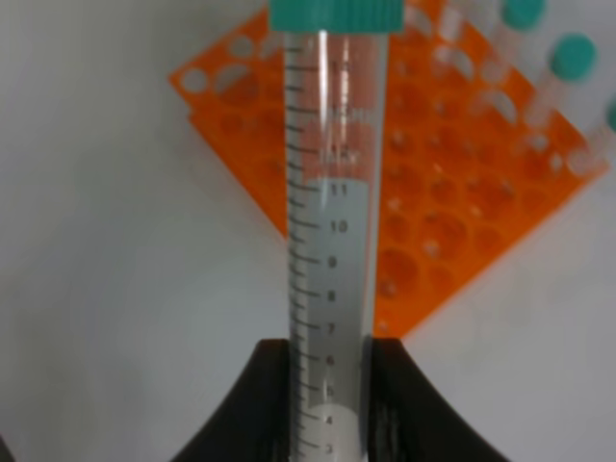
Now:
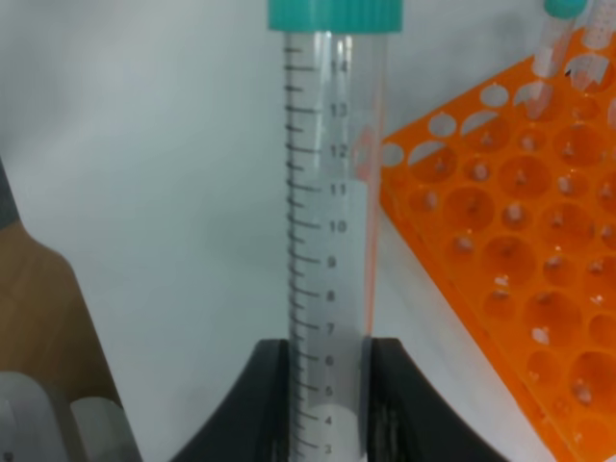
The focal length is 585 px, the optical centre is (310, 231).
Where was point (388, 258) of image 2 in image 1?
[211, 183]
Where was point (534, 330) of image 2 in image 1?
hidden
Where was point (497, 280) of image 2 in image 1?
hidden
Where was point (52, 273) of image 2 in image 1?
out of view
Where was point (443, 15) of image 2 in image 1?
out of view
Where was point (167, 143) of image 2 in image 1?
out of view
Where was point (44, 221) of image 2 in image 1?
out of view
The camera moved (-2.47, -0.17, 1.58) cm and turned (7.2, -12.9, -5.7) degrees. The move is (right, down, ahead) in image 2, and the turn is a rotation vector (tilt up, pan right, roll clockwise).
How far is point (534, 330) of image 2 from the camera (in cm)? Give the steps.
Match in image 1: hidden, so can't triangulate
Estimated depth ~ 27.8 cm
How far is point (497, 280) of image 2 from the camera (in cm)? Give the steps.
Match in image 1: hidden, so can't triangulate
Estimated depth ~ 28.6 cm
